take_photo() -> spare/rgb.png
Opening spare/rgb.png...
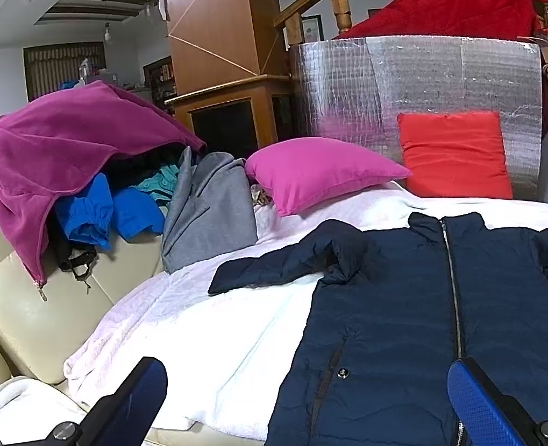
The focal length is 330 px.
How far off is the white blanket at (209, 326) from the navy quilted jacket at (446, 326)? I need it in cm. 40.8 centimetres
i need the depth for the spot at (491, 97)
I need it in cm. 106.6 centimetres
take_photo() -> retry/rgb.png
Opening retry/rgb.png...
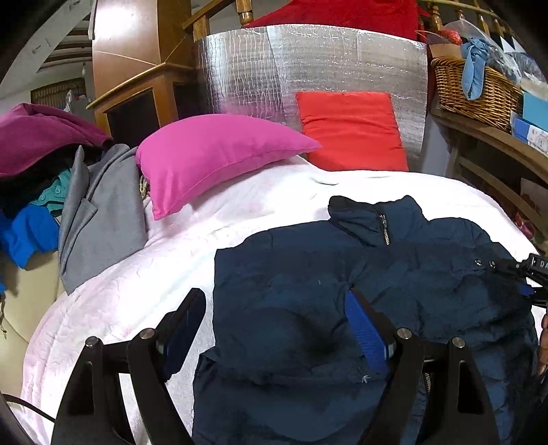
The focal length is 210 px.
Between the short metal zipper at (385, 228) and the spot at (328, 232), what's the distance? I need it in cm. 9.6 centimetres
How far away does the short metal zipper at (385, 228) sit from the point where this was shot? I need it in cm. 30.6 centimetres
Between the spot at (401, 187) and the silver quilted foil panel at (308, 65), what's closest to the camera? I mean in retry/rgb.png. the spot at (401, 187)
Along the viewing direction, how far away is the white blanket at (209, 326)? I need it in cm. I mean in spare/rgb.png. 57.5 centimetres
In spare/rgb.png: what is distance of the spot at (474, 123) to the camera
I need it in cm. 109.2 centimetres
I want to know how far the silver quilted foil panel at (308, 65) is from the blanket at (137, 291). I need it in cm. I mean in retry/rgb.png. 98.2 centimetres
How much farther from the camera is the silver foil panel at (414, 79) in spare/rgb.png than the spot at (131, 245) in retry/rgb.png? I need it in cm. 76.5 centimetres
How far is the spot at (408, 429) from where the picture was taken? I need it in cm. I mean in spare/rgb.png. 30.9 centimetres
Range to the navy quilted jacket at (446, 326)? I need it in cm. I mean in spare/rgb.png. 43.8 centimetres
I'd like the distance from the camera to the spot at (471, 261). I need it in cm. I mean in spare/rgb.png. 58.0 centimetres
